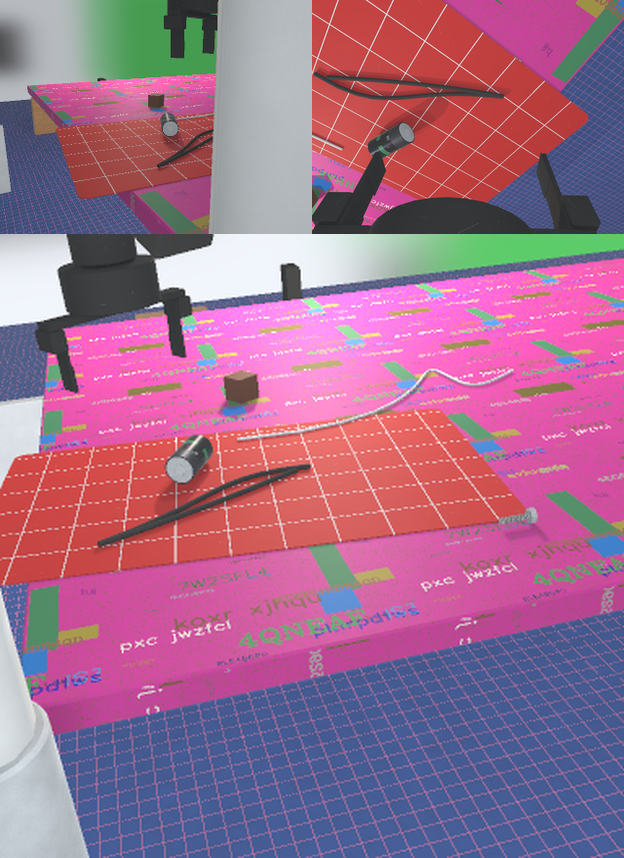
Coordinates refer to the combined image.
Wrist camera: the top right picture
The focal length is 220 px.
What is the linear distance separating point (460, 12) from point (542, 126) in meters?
0.192

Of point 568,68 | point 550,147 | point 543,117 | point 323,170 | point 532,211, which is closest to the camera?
point 568,68

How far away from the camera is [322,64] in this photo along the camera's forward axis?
28.9 cm

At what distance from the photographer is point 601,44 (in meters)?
0.262

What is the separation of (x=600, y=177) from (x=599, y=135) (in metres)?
0.338

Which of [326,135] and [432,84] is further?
[326,135]

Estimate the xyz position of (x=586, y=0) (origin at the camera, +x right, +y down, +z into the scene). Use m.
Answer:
(0.126, -0.124, 0.239)

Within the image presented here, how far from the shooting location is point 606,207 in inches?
60.79

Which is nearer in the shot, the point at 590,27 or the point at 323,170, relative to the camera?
the point at 590,27

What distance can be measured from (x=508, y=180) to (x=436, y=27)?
0.270m

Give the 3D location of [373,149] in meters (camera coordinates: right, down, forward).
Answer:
(-0.135, 0.047, 0.322)

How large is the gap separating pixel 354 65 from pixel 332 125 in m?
0.113

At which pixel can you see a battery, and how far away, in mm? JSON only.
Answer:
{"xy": [392, 140], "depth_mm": 311}

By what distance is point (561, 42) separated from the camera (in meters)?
0.263

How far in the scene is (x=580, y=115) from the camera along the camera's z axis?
314 mm

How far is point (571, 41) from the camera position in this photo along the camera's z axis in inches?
10.31

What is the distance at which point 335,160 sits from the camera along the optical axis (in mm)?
380

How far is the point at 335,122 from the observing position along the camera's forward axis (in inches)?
13.28
